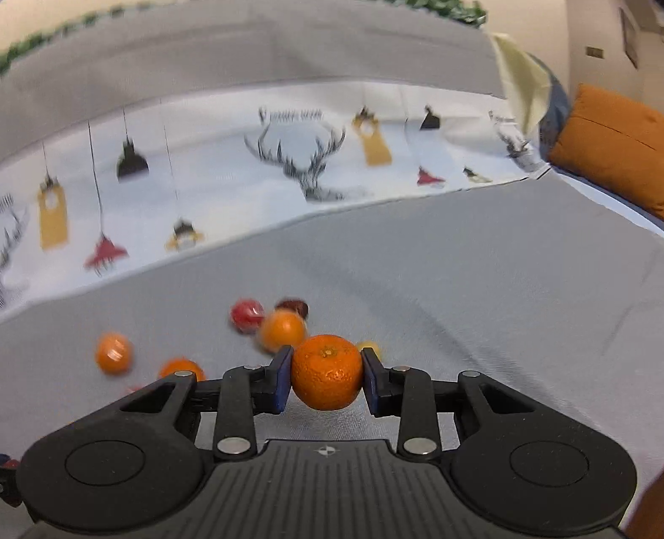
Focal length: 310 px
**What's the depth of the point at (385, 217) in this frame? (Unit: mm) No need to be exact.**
466 millimeters.

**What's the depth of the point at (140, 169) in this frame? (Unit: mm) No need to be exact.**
425 millimeters.

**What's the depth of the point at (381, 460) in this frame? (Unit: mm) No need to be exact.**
52 millimeters.

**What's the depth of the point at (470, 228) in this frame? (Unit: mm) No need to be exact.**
431 millimeters.

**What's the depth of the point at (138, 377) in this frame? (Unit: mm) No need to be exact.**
223 millimeters.

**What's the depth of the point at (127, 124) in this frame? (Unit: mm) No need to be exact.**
400 millimeters.

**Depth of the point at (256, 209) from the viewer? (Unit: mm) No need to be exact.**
480 millimeters.

